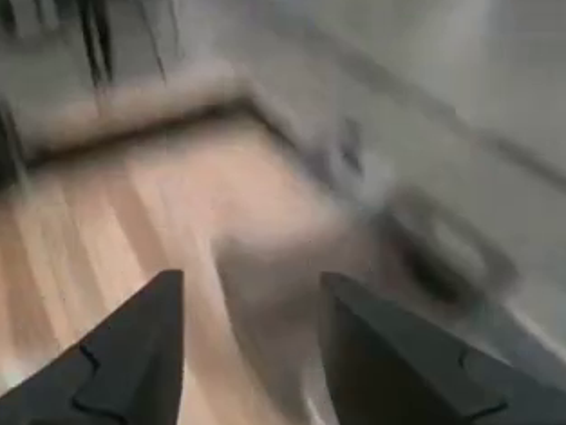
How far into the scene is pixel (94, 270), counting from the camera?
54.6 cm
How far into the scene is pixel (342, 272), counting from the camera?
55.6 cm
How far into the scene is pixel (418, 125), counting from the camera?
254.4 cm
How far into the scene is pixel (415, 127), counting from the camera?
253.0 cm
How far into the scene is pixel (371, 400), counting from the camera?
8.4 cm
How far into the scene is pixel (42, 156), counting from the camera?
68.3 cm
